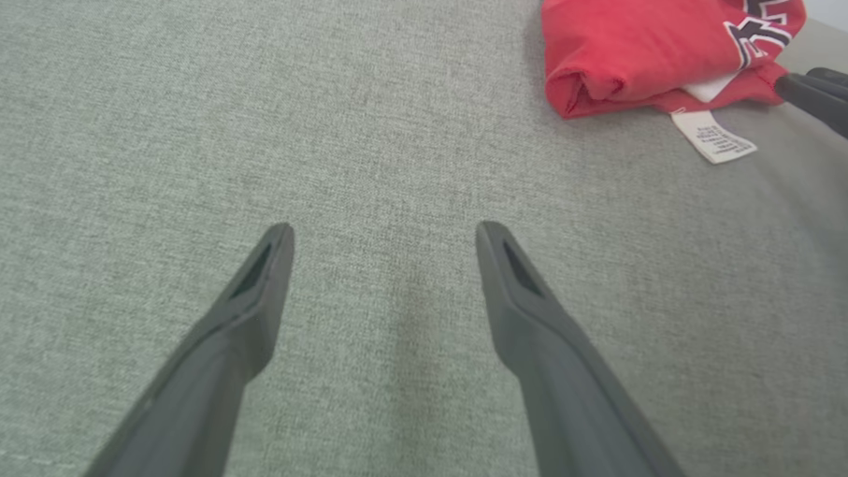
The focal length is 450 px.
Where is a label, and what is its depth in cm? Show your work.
Position in the image: (722, 146)
Opposite edges: (676, 112), (738, 157)
Apparent size = √((738 − 676)² + (157 − 112)²) = 77 px
Physical size ≈ 3.5 cm
Depth = focal length × physical size ÷ apparent size = 450 × 3.5 ÷ 77 = 20.5 cm
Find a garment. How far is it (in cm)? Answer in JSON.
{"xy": [676, 18], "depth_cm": 18.8}
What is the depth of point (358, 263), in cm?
15.0
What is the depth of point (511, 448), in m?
0.132
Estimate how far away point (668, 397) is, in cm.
14.5
